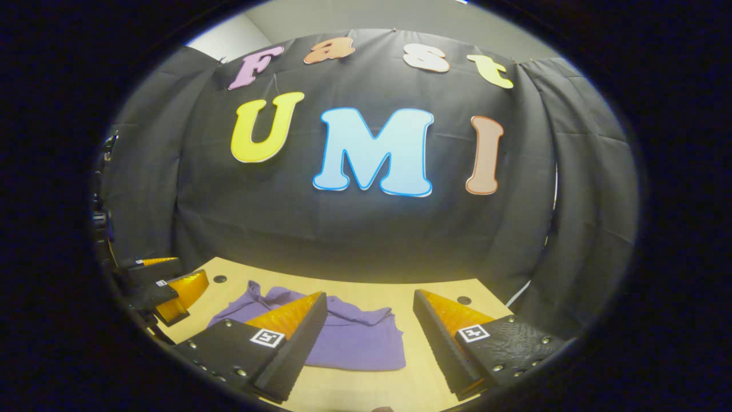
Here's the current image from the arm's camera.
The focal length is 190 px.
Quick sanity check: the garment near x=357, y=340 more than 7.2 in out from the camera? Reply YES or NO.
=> YES.
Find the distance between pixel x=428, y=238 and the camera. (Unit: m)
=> Around 0.539 m.
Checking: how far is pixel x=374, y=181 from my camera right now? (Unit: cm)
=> Around 50.3 cm.
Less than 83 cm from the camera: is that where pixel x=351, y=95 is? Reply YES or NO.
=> YES.
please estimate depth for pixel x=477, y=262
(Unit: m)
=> Around 0.560 m.
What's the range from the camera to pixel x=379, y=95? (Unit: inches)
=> Around 18.7 in.
